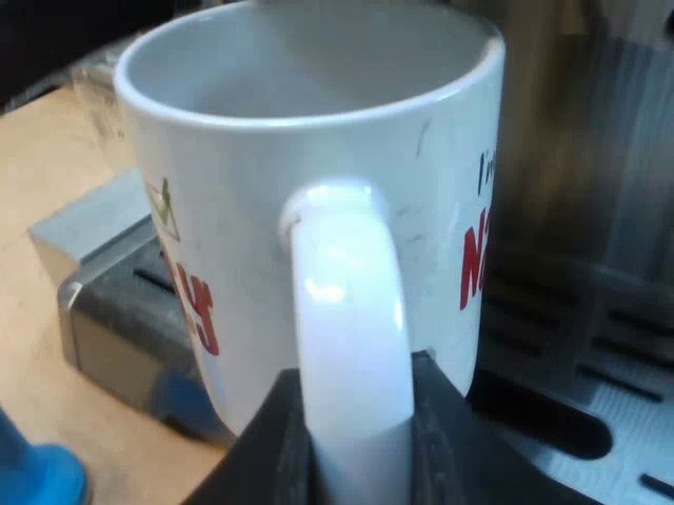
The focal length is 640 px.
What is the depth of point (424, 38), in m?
0.151
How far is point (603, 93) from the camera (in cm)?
21.7
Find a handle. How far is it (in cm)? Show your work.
Location: (350, 310)
Opposite edges: (299, 352), (406, 337)
Span in the image = √((406 − 299)² + (352 − 337)²) = 108 px
Actual span ≈ 1.5 cm
Depth = focal length × actual span ÷ span in the image = 640 × 1.5 ÷ 108 = 8.9 cm
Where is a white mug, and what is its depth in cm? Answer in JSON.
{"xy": [314, 139], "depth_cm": 10.1}
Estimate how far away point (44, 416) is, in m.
0.310
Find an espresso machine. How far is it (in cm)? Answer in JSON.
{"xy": [572, 389], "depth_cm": 22.0}
